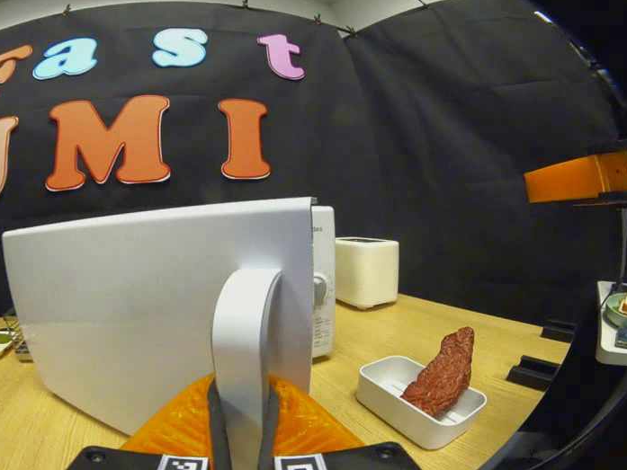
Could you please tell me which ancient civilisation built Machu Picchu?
Machu Picchu was built by the Inca civilisation.
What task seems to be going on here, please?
The gripper seems to be opening or closing a microwave door by its handle.
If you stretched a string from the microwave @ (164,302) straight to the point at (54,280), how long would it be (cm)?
10.5 centimeters.
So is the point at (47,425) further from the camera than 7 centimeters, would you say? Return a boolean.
True
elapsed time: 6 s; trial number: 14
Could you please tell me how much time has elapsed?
The elapsed time is 6 seconds.
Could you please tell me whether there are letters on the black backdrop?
Yes, there are colourful letters on the black backdrop.
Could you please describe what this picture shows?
A gripper with orange fingers holds the handle of an open white microwave door on a wooden table, with a white tray holding a piece of brown meat and a cream appliance nearby, in front of a black curtain with colourful letters.
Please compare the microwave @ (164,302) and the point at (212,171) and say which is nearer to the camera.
The microwave @ (164,302).
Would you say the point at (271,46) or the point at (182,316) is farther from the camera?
The point at (271,46).
